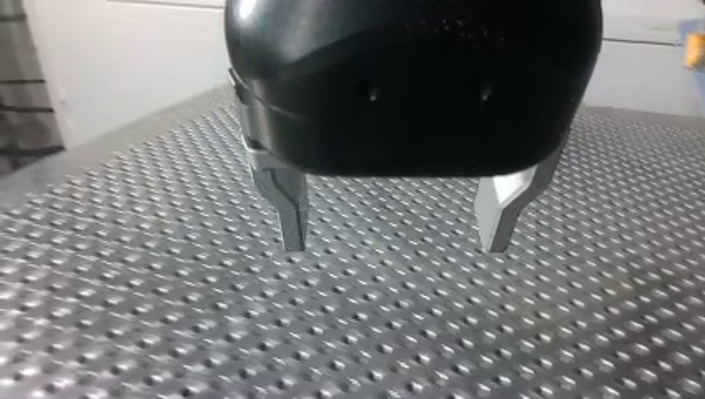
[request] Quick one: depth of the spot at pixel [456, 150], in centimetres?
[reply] The range from the camera to the spot at pixel [456, 150] is 8.7 cm.
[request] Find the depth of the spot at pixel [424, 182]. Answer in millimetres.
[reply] Relative to the camera, the spot at pixel [424, 182] sits at a depth of 461 mm.
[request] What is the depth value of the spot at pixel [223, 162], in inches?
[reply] The spot at pixel [223, 162] is at a depth of 19.0 in.
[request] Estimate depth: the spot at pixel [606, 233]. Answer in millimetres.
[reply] Along the camera's viewing axis, the spot at pixel [606, 233] is 389 mm out.
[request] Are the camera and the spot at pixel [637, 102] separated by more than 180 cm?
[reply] nope
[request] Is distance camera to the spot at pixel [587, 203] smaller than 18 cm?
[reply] nope
